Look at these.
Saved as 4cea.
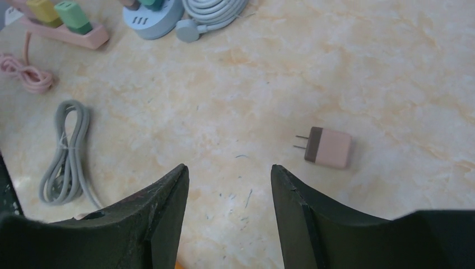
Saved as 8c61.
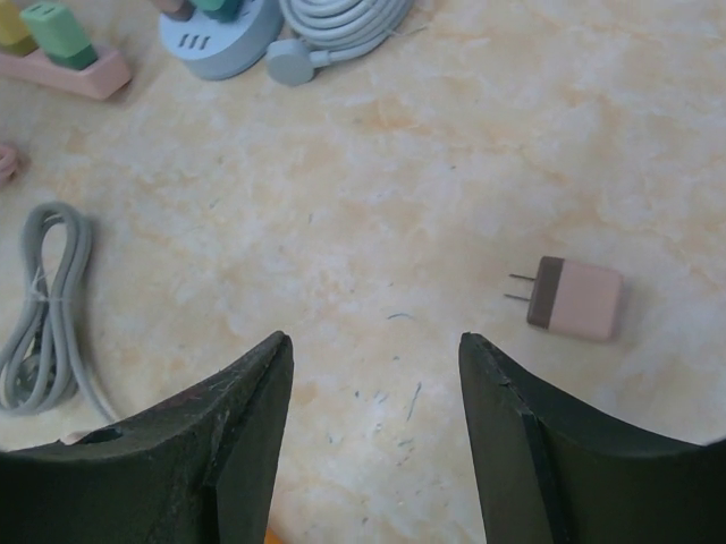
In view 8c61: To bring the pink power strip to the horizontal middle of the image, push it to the right.
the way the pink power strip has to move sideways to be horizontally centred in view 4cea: right.
